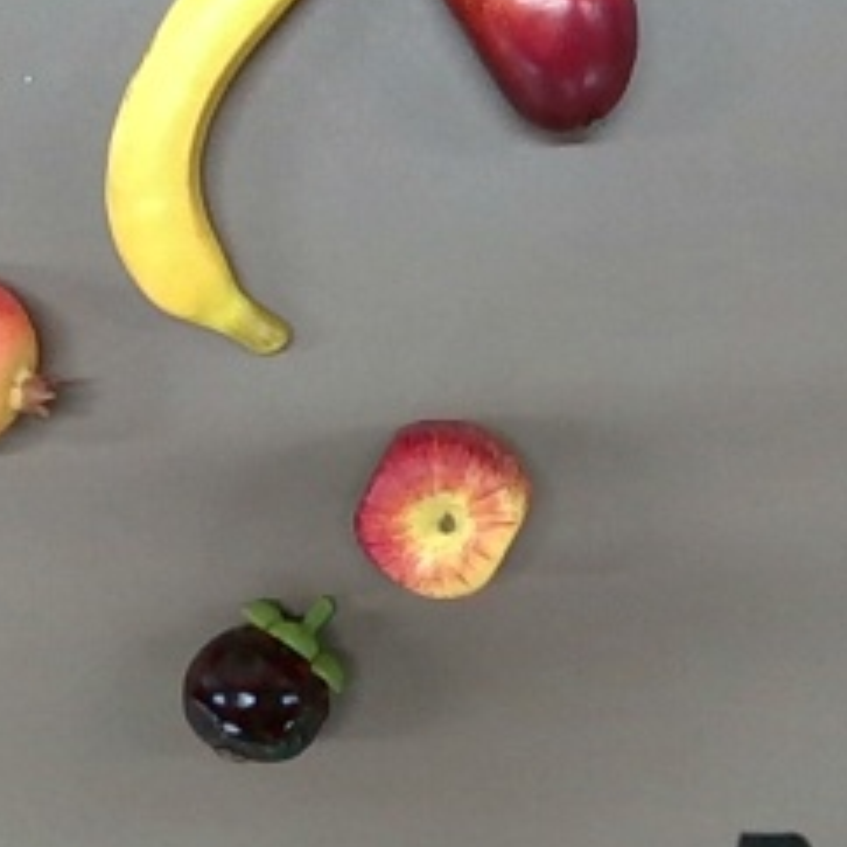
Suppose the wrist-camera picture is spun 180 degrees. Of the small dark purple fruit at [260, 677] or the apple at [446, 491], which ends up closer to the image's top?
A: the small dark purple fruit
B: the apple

A: the small dark purple fruit

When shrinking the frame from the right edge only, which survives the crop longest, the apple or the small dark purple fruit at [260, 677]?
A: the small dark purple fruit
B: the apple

A: the small dark purple fruit

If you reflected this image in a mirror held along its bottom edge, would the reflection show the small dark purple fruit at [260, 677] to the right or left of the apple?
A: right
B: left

B: left

